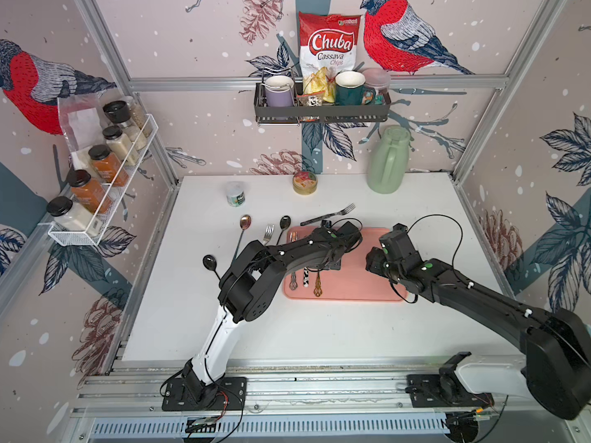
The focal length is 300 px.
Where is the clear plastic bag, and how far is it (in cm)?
(82, 116), 71.2 cm
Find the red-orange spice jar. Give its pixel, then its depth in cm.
(108, 167), 72.2 cm
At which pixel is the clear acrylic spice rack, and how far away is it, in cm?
(80, 222), 63.0 cm
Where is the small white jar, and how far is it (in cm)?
(234, 191), 111.1 cm
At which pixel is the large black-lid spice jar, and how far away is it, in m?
(117, 111), 0.796 m
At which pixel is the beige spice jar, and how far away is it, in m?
(117, 143), 0.770 m
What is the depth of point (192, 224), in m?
1.089
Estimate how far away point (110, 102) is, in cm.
81.6
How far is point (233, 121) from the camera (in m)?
1.088
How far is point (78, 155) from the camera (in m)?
0.689
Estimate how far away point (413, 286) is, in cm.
61.9
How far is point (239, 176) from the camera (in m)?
1.261
